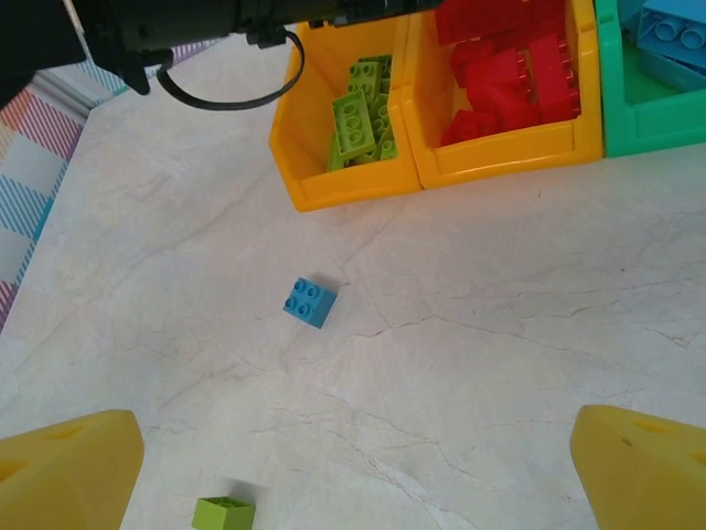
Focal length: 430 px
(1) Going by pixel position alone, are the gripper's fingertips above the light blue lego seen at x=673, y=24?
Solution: No.
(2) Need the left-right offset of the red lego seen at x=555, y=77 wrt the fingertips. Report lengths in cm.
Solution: Right: 14.1 cm.
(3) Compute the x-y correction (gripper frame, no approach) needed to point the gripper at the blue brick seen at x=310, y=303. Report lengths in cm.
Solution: Left: 3.3 cm, down: 11.0 cm.
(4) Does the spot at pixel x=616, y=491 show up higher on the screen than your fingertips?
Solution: No.
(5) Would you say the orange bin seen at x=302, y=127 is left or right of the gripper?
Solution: Left.
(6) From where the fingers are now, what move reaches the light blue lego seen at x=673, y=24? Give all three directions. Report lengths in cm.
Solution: Right: 19.1 cm, up: 8.8 cm, forward: 22.6 cm.
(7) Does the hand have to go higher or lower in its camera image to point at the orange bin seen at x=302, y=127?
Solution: Up.
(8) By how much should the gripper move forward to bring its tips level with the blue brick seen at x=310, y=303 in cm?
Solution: 23.6 cm.
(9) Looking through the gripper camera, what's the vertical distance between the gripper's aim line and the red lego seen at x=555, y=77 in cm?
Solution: Up: 5.8 cm.
